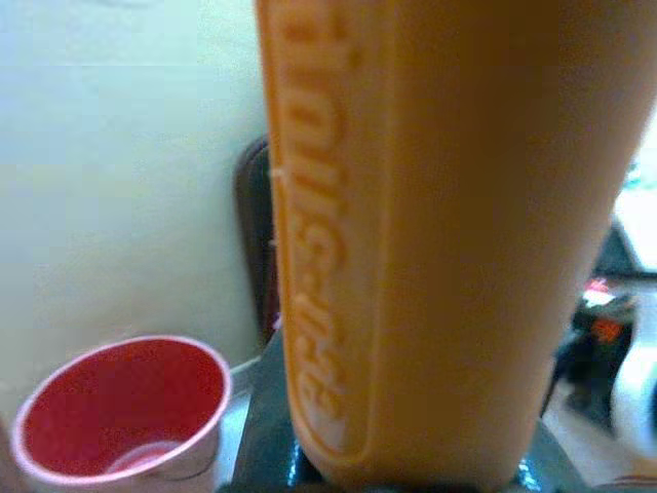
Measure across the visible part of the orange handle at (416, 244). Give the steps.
Physical size ≈ 4.1 cm
Endpoints: (277, 244), (601, 244)
Apparent size = 601 - 277 = 324 px
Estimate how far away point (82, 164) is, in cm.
60.8
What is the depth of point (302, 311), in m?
0.060
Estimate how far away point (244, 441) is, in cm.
7.2
